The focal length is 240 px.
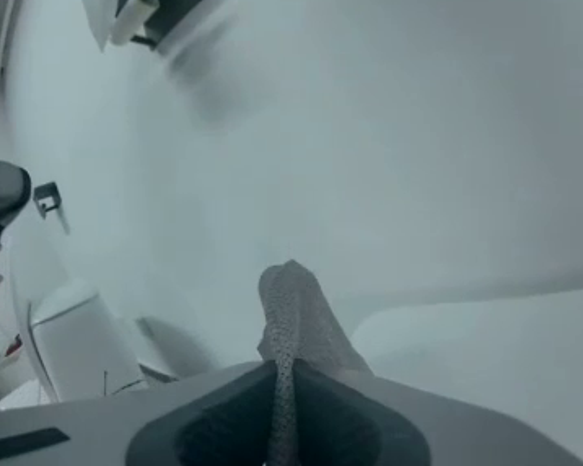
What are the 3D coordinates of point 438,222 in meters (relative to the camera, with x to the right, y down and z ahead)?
(0.183, -0.014, 0.281)

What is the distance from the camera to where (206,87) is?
369mm

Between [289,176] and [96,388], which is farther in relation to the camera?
[96,388]

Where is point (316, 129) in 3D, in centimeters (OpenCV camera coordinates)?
(3.4, -13.7, 31.3)

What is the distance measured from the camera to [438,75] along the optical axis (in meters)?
0.223

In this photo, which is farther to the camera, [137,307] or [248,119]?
[137,307]

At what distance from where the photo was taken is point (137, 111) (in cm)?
46.9

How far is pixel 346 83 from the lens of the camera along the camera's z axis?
10.77 inches

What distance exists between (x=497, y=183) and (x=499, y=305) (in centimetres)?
13.5

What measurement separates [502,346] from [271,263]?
0.353m

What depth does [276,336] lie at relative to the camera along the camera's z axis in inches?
4.23

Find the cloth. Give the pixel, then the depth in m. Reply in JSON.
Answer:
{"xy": [289, 307], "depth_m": 0.118}

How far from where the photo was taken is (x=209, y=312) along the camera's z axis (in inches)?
23.44

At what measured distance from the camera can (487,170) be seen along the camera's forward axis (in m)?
0.234

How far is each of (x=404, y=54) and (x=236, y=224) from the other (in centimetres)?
36.1

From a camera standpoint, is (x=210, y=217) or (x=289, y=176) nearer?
(x=289, y=176)

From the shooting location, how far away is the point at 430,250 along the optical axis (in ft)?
0.979

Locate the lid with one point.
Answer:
(574, 342)

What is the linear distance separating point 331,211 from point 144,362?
1364 millimetres
